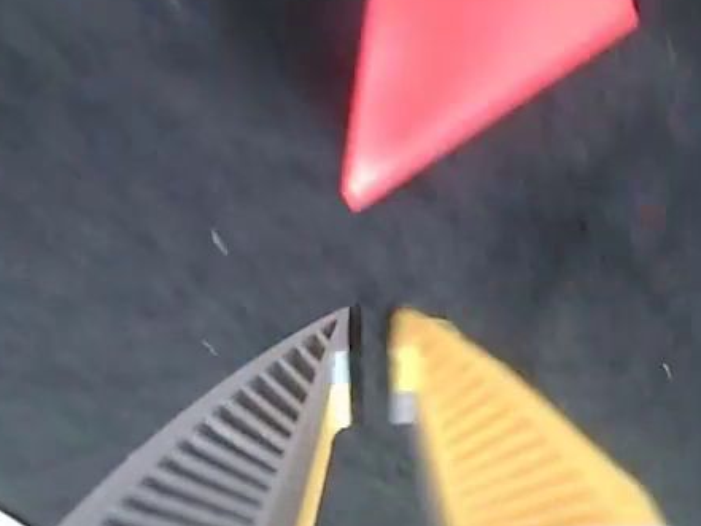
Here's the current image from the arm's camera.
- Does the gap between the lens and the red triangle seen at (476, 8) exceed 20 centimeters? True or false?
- false
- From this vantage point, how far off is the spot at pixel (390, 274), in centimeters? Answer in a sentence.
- The estimated depth of the spot at pixel (390, 274) from the camera is 17.0 centimeters.
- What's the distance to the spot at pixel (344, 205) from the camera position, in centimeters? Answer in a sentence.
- The distance between the lens and the spot at pixel (344, 205) is 16.1 centimeters.
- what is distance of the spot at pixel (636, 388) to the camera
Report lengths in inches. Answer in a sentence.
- The spot at pixel (636, 388) sits 7.3 inches from the camera.
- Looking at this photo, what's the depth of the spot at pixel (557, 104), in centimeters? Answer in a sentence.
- The range from the camera to the spot at pixel (557, 104) is 14.9 centimeters.
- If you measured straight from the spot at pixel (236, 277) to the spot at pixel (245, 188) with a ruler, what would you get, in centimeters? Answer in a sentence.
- As the crow flies, the spot at pixel (236, 277) to the spot at pixel (245, 188) is 2.3 centimeters.
